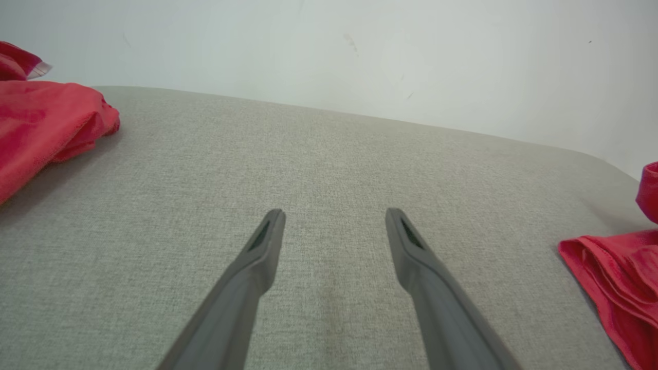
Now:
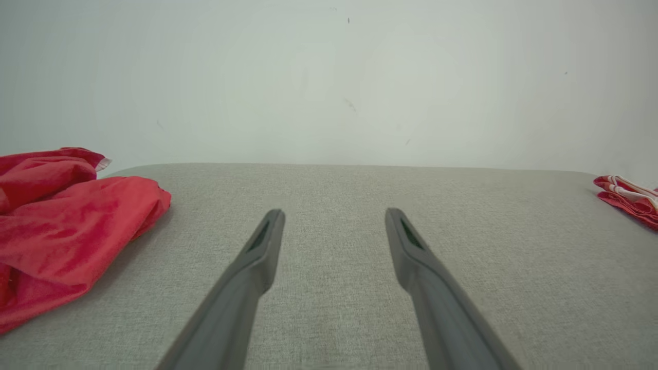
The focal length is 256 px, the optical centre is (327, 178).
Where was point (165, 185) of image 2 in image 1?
[119, 105]
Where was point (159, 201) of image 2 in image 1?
[97, 115]
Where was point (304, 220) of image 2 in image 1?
[281, 160]
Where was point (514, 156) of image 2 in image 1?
[515, 128]
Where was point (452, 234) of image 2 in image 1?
[450, 194]
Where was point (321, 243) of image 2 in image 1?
[299, 187]
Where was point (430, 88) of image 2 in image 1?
[442, 36]
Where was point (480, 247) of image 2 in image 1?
[481, 212]
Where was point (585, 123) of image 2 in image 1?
[594, 102]
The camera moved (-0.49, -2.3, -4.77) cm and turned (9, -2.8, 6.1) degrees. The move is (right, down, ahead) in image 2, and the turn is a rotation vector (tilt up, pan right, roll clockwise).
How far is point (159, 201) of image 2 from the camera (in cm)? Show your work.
In image 1: (97, 115)
Lens distortion: too large to triangulate
Estimated depth ~ 25.4 cm
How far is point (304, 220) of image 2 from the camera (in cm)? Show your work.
In image 1: (281, 160)
Lens distortion: small
Corrected for the turn = (281, 160) rotated by (-9, 2.8, -6.1) degrees = (294, 205)
Disparity in y = 205 - 220 = -15 px
Pixels from centre = 205 - 178 = 27 px
Depth = (focal length * move down - pixels from centre * move ahead) / disparity = (256 * (-2.3) - 27 * (-4.77)) / (-15) = (-588.8 - (-128.79)) / (-15) = -460.01 / (-15) = 30.7 cm
